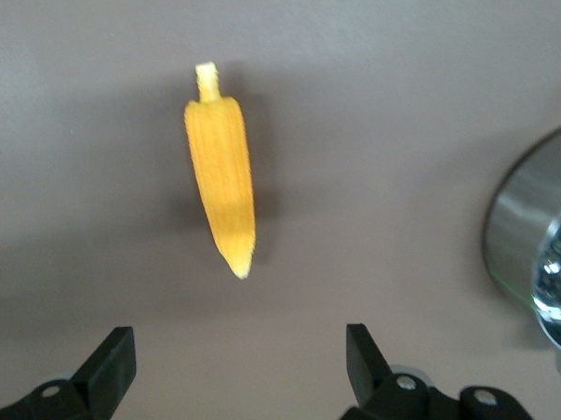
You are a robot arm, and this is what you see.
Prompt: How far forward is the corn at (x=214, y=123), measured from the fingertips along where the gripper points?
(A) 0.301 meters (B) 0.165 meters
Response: (B) 0.165 meters

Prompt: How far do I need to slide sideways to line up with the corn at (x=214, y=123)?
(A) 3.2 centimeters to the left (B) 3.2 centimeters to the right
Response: (A) 3.2 centimeters to the left

